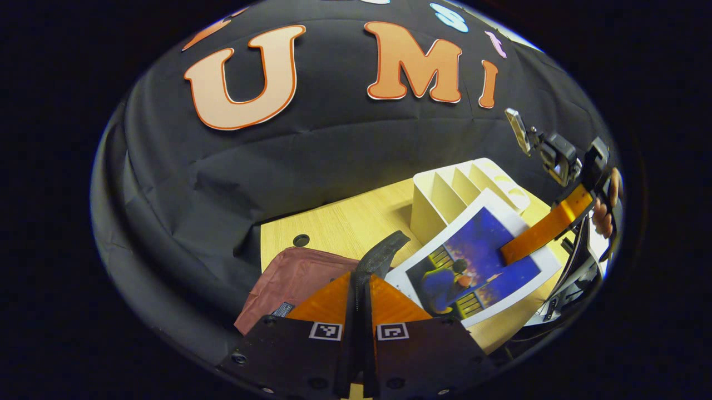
more distant: the table near 339,222 or pixel 310,327: The table near 339,222
which farther the bookshelf near 445,194 or pixel 393,148: Pixel 393,148
which nearer pixel 477,179 or pixel 374,282: Pixel 374,282
deeper of pixel 239,93 and pixel 365,306: Pixel 239,93
pixel 407,190 observed depth: 69.4 centimetres
